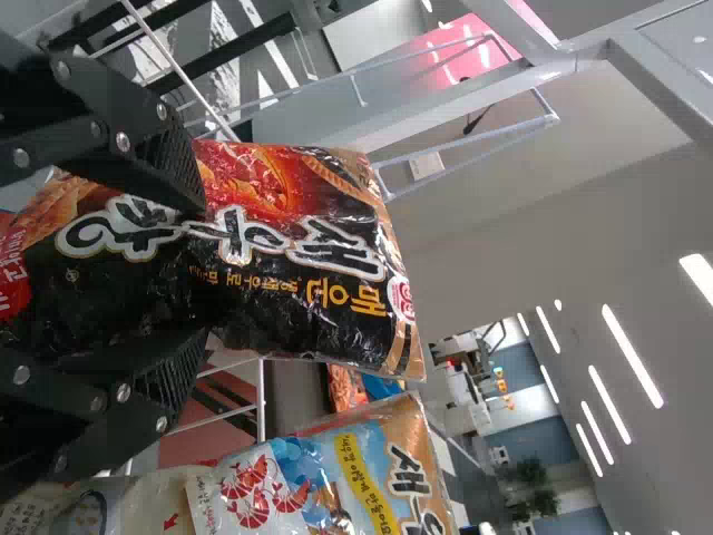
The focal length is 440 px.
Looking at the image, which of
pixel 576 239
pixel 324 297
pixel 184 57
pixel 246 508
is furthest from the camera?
pixel 184 57

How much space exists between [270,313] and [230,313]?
0.015 metres

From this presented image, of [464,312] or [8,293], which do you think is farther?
[464,312]

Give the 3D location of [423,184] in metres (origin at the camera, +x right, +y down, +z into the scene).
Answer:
(0.209, -0.270, 1.476)

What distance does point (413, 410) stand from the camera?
0.172 meters

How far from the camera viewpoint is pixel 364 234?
0.692ft

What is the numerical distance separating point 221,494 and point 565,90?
1.765 m

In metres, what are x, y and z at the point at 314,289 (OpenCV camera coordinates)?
(-0.018, 0.010, 0.173)

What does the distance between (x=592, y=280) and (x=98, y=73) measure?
190.3cm

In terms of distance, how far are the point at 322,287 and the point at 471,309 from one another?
1689 millimetres

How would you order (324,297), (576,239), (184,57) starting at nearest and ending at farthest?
(324,297) → (576,239) → (184,57)

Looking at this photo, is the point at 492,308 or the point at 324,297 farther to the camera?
the point at 492,308

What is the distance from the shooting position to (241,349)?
17.3cm

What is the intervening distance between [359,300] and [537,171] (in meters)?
1.437

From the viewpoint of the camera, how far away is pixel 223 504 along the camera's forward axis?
125 mm

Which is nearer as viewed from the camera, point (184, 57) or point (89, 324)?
point (89, 324)

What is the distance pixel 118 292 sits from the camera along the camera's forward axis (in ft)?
0.536

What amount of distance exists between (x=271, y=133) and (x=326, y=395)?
4.765 feet

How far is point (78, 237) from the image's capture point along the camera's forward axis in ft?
0.564

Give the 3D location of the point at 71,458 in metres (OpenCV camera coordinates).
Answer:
(-0.065, 0.044, 0.097)

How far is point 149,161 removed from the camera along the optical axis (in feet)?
0.449

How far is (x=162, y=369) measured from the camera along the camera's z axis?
13.0 cm

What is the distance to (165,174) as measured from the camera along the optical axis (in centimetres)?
14.4
